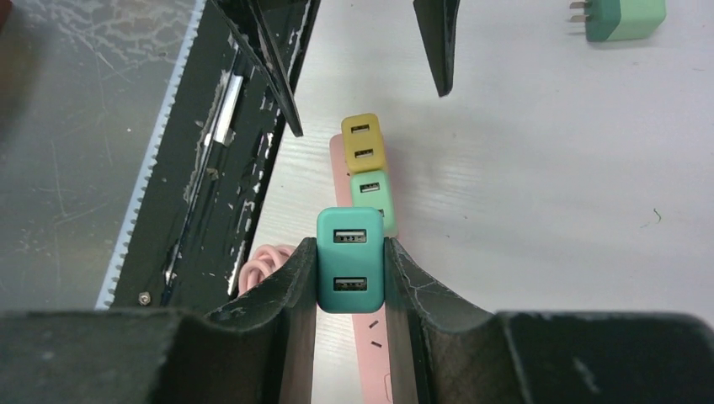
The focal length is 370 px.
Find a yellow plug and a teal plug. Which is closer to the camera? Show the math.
Yellow plug: pixel (365, 157), depth ≈ 23.8 cm
Teal plug: pixel (350, 233), depth ≈ 13.8 cm
Comparison: 13.8 < 23.8
Closer: teal plug
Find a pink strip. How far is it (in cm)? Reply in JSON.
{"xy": [370, 323], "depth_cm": 25.8}
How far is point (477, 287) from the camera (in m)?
0.277
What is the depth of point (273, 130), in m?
0.336
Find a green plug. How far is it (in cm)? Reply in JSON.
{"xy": [620, 20], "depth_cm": 27.5}
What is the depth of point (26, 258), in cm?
35.3
